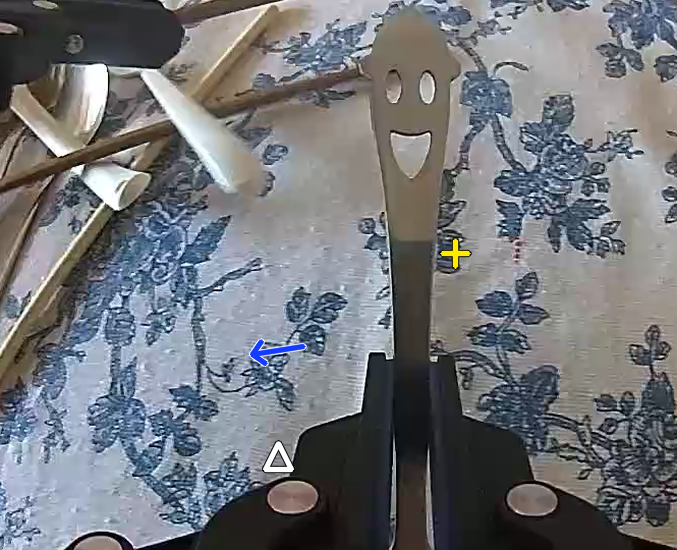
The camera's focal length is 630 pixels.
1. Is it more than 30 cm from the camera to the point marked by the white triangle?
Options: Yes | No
No
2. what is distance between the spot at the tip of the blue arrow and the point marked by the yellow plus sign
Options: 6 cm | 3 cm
6 cm
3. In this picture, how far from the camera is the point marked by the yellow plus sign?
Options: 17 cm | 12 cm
17 cm
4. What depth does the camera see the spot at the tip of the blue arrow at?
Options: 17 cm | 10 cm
17 cm
